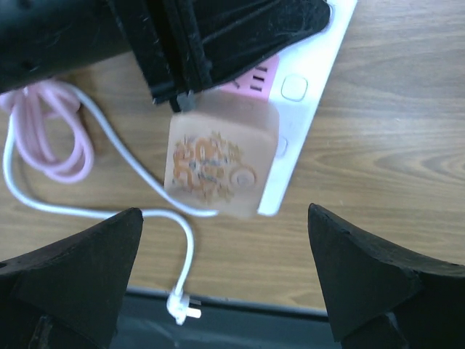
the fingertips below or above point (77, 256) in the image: above
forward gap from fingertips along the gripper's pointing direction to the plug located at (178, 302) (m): 0.02
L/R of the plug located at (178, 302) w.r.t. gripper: left
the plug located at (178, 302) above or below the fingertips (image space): below
